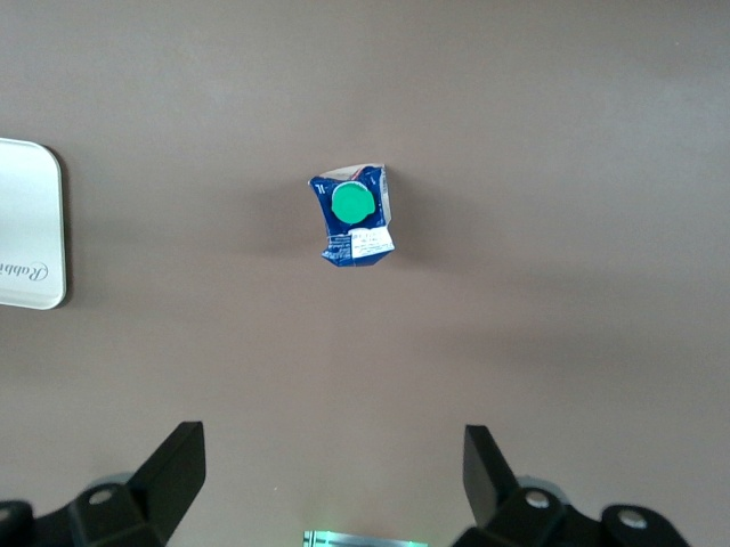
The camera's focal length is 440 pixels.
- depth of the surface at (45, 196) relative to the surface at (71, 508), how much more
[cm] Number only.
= 45.6
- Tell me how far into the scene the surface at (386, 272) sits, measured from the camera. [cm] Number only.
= 57.1
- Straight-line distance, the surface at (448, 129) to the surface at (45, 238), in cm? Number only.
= 53.6
